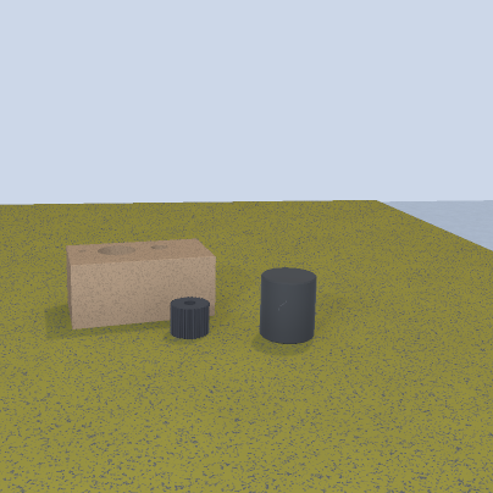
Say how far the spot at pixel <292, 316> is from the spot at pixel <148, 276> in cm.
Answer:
11.9
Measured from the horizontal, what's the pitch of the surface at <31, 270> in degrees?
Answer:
0
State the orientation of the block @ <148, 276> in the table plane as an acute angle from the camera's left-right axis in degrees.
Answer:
18
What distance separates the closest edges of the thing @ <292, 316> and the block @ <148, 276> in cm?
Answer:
4.7
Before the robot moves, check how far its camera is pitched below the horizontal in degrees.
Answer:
14
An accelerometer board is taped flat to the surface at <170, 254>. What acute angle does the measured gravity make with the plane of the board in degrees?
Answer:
89
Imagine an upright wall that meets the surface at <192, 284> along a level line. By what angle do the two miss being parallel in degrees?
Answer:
0
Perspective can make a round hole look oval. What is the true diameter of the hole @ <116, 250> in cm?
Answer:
3.1
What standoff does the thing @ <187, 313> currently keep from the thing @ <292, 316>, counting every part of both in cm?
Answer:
3.8
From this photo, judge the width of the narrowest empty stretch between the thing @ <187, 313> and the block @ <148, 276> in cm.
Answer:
1.5
